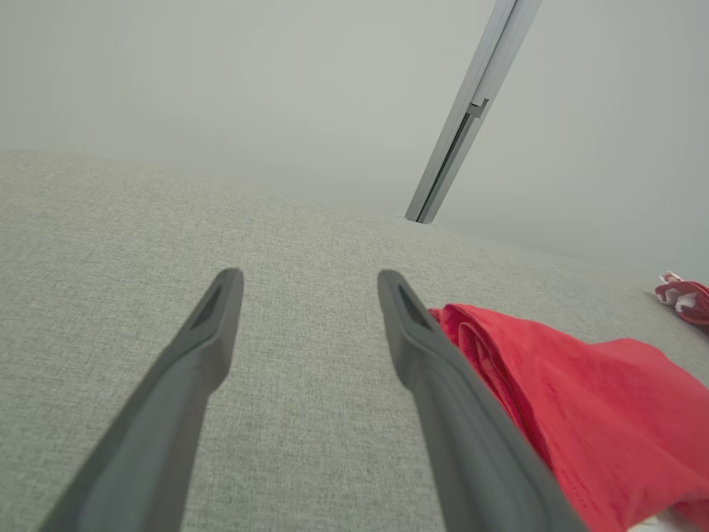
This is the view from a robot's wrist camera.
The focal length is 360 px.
Of the two, the point at (x=400, y=172) and the point at (x=165, y=264), the one nearest the camera is the point at (x=165, y=264).
Of the two, the point at (x=102, y=234) and the point at (x=395, y=41), the one nearest the camera is the point at (x=102, y=234).
Of the two, the point at (x=134, y=258) and the point at (x=209, y=171), the one nearest the camera is the point at (x=134, y=258).
